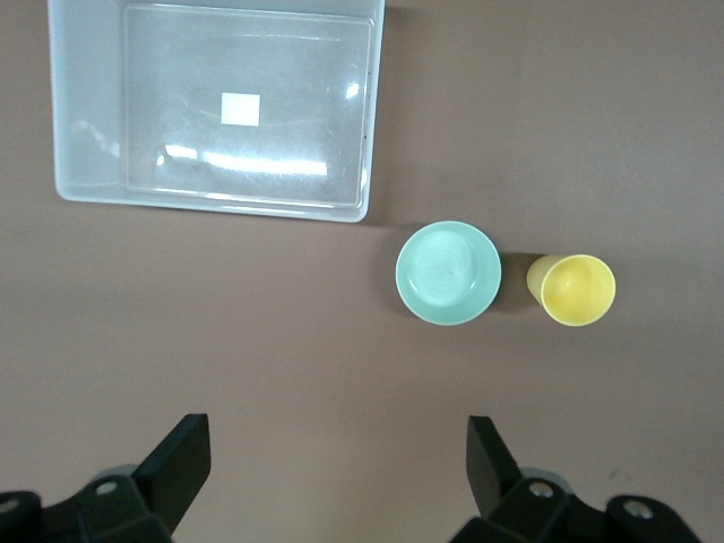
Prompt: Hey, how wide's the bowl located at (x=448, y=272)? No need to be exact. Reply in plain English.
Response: Maybe 123 millimetres.

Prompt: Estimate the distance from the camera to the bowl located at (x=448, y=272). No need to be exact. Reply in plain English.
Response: About 542 millimetres from the camera.

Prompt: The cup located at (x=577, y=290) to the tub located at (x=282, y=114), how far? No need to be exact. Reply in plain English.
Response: Around 404 millimetres, point to point.

